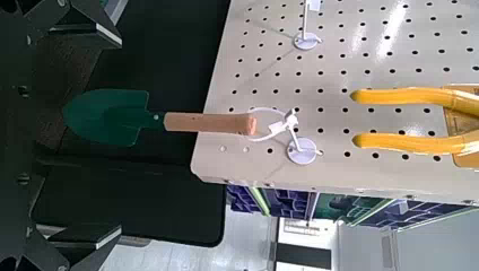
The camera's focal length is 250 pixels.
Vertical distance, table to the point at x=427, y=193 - 5 centimeters
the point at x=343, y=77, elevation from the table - 4 centimeters
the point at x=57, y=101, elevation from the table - 3 centimeters
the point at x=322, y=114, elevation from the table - 4 centimeters
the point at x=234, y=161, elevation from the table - 4 centimeters
